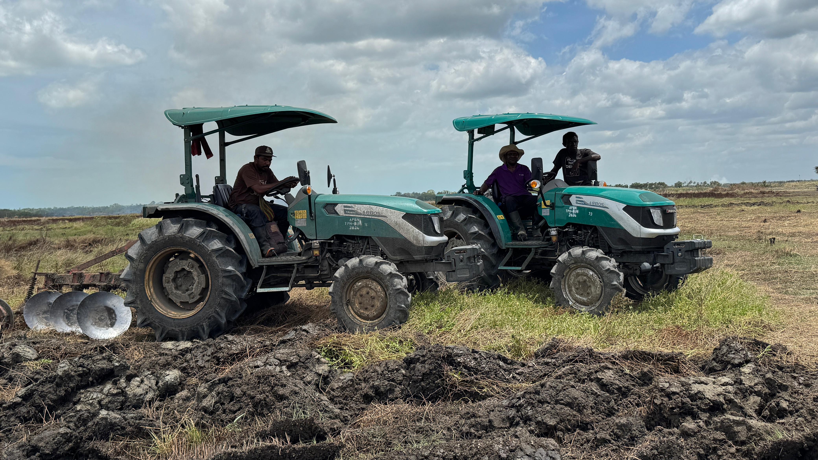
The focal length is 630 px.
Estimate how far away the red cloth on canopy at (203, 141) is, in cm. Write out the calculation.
Edge pixels: (195, 124), (207, 158)
True span ~ 41.8 cm
Apparent span = sqrt((207 - 195)**2 + (158 - 124)**2) = 36 px
Depth = focal length * true span / apparent span = 630 * 41.8 / 36 = 731.5 cm
